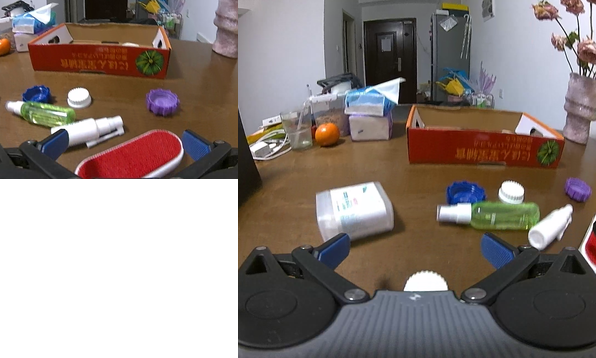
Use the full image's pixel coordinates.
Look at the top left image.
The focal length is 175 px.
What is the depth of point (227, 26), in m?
0.476
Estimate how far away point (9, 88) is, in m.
0.324
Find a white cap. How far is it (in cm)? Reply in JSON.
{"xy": [78, 97], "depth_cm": 28.2}
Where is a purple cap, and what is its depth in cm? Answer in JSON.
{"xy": [162, 99], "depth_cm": 28.2}
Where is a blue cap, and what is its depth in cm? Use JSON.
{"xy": [38, 94], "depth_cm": 29.6}
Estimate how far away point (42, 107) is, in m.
0.235
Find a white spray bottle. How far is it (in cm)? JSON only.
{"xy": [90, 129], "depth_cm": 21.4}
